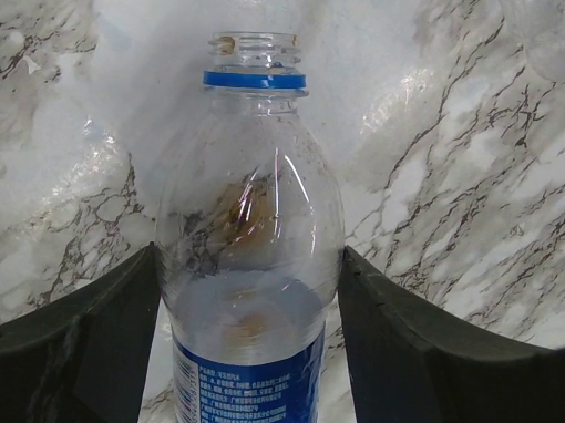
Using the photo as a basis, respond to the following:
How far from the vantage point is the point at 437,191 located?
0.622 feet

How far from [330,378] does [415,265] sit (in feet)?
0.23

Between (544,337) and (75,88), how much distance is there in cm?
25.2

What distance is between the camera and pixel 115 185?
0.16 m

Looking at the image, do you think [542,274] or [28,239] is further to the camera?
[542,274]

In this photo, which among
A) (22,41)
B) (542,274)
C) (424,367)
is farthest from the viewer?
(542,274)

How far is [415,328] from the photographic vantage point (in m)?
0.08

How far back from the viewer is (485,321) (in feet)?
0.72

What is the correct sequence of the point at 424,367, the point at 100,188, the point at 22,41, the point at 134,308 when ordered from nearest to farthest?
the point at 424,367, the point at 134,308, the point at 22,41, the point at 100,188

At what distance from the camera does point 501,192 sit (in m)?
0.20

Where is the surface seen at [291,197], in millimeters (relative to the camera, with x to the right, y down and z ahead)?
(3, -4, 127)

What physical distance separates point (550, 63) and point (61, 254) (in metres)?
0.21

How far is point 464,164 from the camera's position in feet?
0.61

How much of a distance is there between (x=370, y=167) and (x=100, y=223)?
0.11 m

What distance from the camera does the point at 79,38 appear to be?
143 millimetres

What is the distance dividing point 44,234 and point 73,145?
0.124ft

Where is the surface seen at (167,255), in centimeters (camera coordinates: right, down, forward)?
(-3.6, 1.4, 13.5)

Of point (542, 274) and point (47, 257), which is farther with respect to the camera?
point (542, 274)

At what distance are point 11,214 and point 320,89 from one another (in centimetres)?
12.6

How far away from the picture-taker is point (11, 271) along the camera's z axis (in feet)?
0.55

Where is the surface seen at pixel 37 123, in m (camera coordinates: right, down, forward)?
(-0.088, -0.031, 0.150)

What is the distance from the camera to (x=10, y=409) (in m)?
0.06
